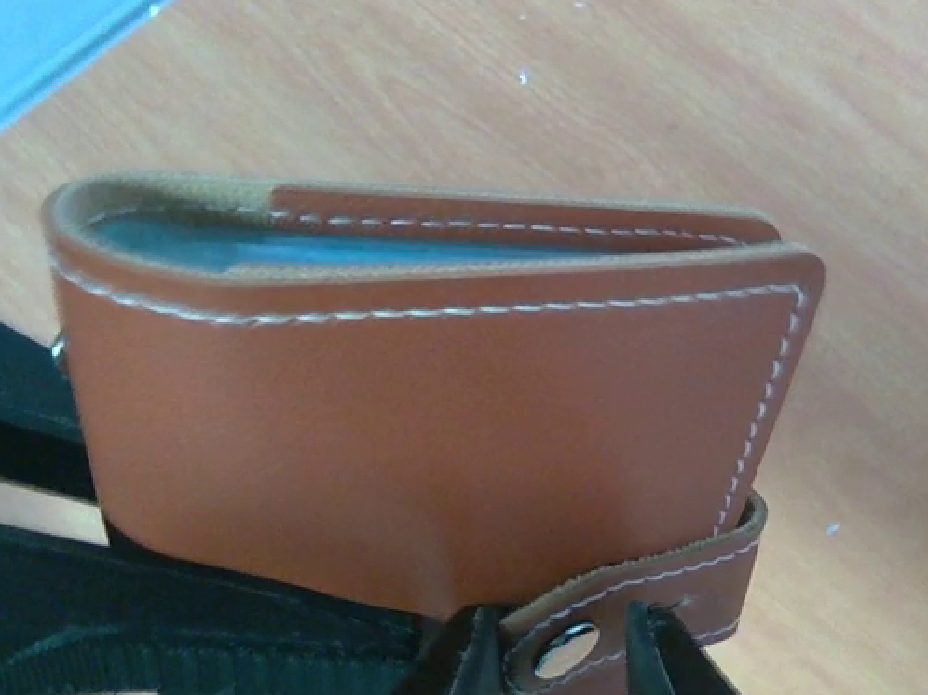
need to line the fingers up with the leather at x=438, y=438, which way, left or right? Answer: My answer: left.
